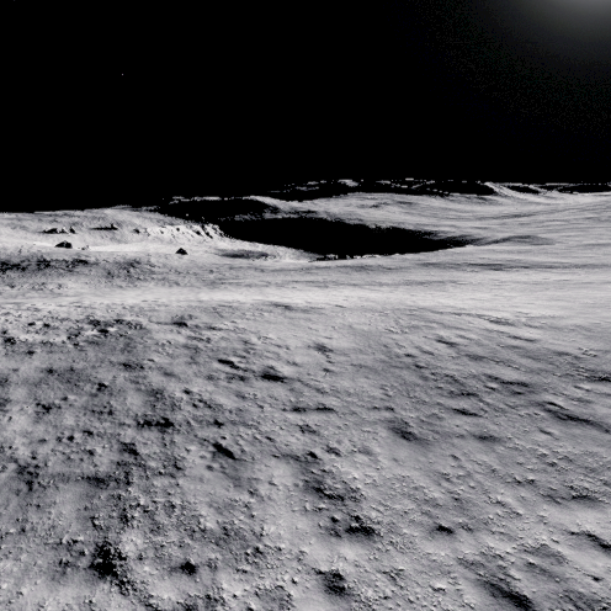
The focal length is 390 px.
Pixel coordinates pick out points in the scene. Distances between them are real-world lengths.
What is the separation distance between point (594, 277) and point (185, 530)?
4364cm

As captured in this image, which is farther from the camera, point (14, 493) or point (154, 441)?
point (154, 441)

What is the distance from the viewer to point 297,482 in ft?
25.7

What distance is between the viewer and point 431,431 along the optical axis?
364 inches

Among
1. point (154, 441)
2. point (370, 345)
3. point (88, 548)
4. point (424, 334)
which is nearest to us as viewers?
point (88, 548)

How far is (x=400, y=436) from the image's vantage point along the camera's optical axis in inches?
360

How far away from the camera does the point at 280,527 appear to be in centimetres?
676

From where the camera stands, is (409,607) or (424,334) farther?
(424,334)

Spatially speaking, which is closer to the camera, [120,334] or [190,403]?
[190,403]

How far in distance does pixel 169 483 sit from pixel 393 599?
4.76 m

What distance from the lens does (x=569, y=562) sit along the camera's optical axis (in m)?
5.71

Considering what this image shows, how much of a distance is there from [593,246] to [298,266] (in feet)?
164

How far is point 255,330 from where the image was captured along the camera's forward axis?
17859 mm

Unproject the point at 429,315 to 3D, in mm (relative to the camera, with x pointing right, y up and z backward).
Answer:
(6340, -540, -19830)

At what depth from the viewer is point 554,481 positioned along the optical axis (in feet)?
24.3

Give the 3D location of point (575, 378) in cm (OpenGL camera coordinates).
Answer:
(808, -219, -1146)

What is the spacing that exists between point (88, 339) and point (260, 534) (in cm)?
1381

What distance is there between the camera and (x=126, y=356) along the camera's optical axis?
1495 centimetres

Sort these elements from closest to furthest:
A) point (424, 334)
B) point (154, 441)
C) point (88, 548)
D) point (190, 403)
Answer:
point (88, 548) → point (154, 441) → point (190, 403) → point (424, 334)

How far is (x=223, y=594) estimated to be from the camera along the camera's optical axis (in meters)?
5.65

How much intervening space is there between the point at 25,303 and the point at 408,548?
3106 centimetres

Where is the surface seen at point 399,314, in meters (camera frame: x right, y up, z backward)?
(4.97, -0.49, -20.45)

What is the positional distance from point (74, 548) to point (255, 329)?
39.1ft
